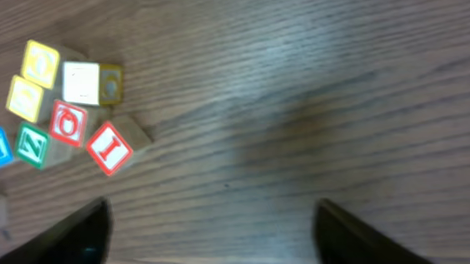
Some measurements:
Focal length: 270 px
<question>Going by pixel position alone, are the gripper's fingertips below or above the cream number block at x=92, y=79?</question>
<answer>The gripper's fingertips appear below the cream number block at x=92, y=79 in the camera image.</answer>
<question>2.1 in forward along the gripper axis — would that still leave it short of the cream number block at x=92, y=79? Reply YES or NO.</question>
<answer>YES</answer>
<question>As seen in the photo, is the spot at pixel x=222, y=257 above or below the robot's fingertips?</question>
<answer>The spot at pixel x=222, y=257 appears below the robot's fingertips in the photo.</answer>
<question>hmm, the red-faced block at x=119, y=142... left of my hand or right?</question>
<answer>Easy: left.</answer>
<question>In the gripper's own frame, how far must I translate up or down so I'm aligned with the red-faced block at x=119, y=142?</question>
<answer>Go 0.027 m down.</answer>
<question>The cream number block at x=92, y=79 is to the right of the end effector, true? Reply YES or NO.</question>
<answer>NO</answer>
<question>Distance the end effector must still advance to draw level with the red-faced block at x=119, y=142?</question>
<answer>Roughly 0.092 m ahead of the tips.</answer>
